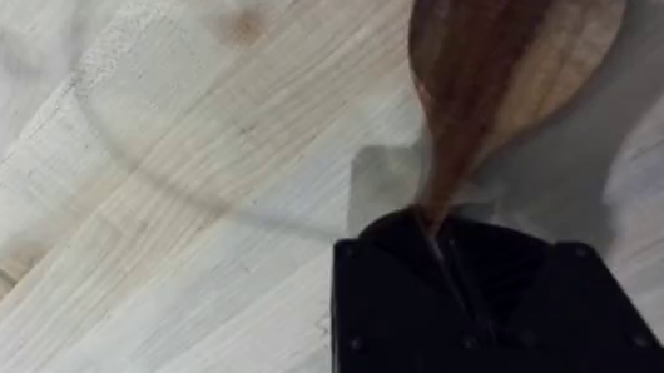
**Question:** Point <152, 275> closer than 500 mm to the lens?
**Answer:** Yes.

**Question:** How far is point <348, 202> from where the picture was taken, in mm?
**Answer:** 210 mm.

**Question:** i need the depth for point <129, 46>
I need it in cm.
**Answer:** 18.9 cm.

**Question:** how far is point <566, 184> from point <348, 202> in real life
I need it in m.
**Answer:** 0.095 m.

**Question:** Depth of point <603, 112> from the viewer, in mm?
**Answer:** 184 mm.

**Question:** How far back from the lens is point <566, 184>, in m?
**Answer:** 0.199 m.

